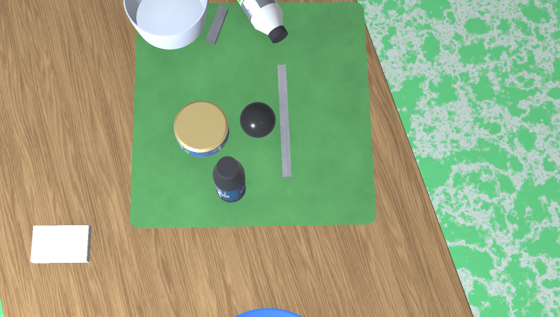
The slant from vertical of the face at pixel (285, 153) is 90°.
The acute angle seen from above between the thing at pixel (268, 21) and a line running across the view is 60°.
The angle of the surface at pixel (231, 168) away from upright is 90°.
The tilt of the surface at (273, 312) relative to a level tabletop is 35°.
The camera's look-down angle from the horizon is 74°.
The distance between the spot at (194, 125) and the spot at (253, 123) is 9 centimeters.
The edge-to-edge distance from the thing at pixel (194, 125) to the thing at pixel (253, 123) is 2 centimeters.
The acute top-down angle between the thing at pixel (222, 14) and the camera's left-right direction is 72°.
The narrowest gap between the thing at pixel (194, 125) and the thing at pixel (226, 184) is 4 centimeters.
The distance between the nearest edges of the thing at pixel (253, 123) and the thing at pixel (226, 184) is 6 centimeters.
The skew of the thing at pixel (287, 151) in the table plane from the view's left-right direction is 87°.
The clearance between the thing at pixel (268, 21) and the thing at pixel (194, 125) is 14 centimeters.
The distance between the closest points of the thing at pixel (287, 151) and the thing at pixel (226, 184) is 6 centimeters.
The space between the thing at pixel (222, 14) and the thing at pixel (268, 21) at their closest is 2 centimeters.
